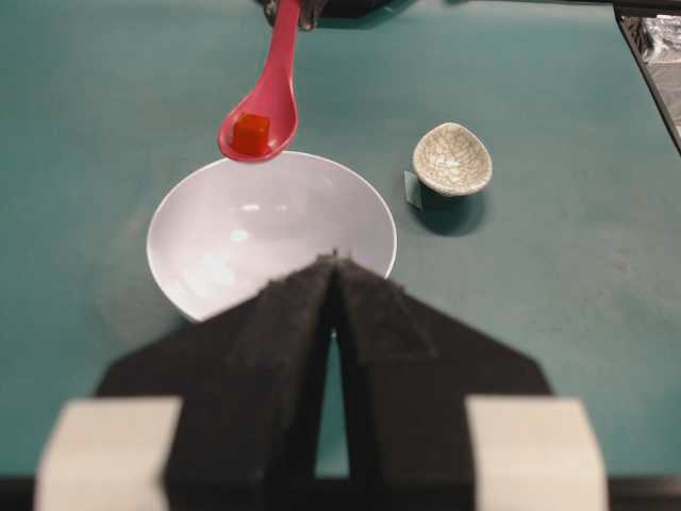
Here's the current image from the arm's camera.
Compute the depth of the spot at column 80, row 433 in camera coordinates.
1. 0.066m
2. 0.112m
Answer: 1
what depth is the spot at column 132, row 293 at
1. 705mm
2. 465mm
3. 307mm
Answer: 2
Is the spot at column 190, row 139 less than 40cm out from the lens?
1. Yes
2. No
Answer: 2
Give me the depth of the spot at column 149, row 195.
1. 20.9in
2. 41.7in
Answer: 1
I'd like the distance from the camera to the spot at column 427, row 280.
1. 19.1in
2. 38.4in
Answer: 1
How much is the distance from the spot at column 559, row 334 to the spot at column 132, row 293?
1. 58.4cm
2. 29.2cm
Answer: 2
